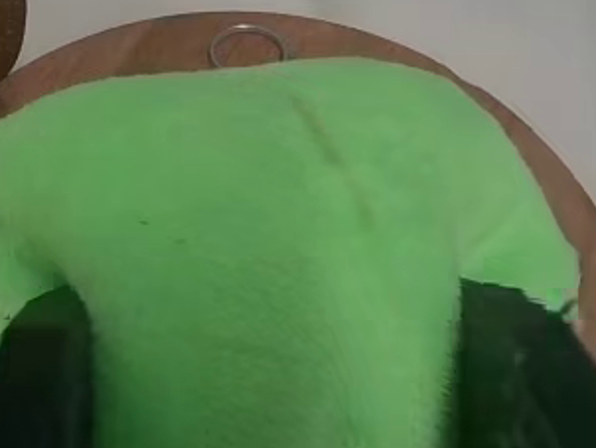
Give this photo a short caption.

Fuzzy green item on a round brown surface

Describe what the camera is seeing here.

A bright green, fuzzy, soft-looking item fills most of the view, with a faint brownish streak on it. It lies over a round brown surface, with a thin metal ring showing just beyond its top edge. Dark gripper fingers are at the lower left and right, and the background is pale grey.

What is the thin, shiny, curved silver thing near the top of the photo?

A metal ring

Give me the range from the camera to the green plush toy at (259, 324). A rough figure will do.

8 centimeters

